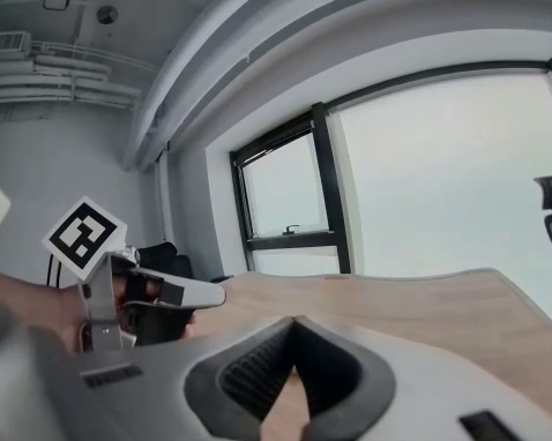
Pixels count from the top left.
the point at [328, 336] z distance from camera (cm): 7.3
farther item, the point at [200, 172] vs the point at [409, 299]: point at [200, 172]
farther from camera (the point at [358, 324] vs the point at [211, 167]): point at [211, 167]
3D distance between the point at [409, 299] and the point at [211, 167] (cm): 159.3
